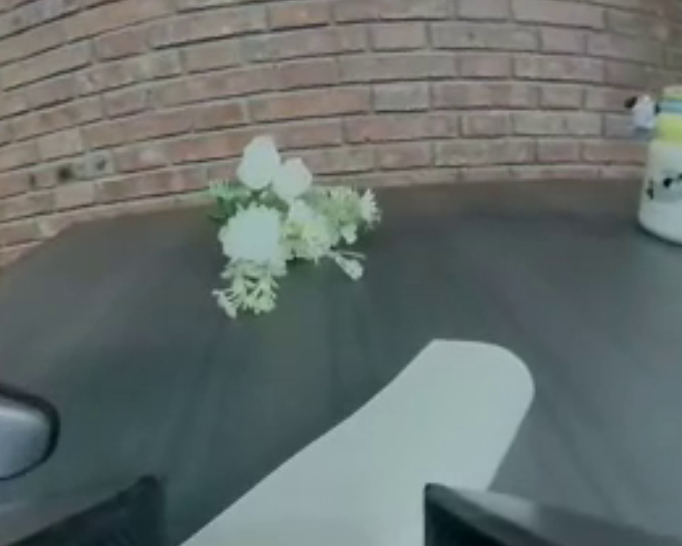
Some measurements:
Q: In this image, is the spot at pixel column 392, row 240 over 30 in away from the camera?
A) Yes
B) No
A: B)
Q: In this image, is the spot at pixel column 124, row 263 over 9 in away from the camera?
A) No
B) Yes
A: B)
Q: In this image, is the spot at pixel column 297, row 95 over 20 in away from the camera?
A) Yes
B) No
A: A)
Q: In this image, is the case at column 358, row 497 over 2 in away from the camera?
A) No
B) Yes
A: B)
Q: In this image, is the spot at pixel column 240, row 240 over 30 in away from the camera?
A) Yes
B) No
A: B)
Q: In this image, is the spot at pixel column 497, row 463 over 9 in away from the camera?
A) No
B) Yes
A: A)
